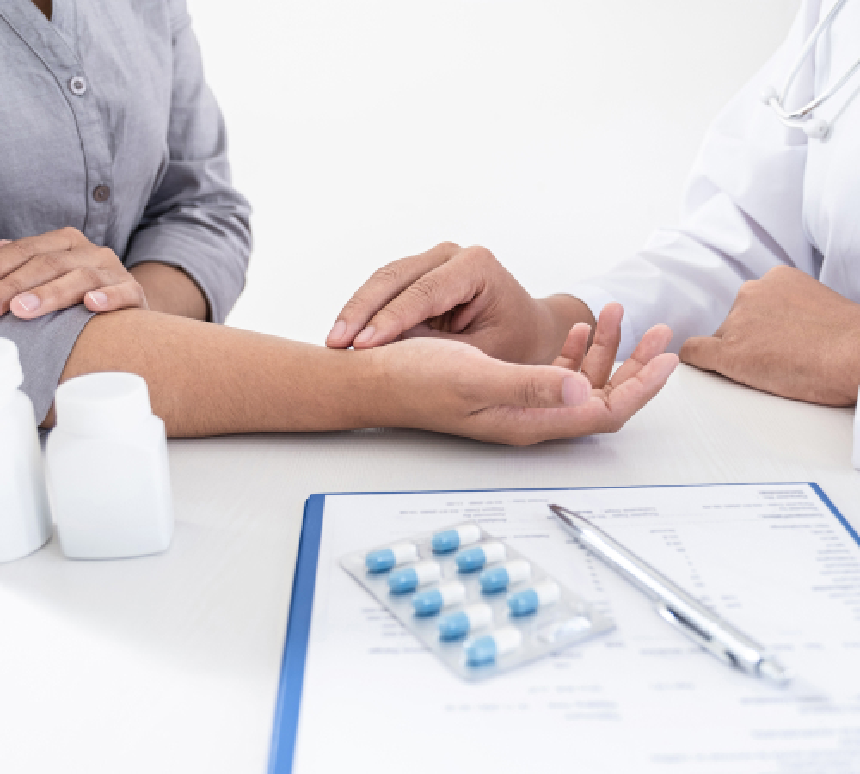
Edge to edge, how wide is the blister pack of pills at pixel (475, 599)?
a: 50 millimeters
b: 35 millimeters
a
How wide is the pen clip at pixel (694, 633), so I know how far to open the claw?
4 millimeters
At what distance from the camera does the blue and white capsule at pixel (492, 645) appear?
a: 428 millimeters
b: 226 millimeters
a
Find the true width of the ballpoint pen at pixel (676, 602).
12 millimeters
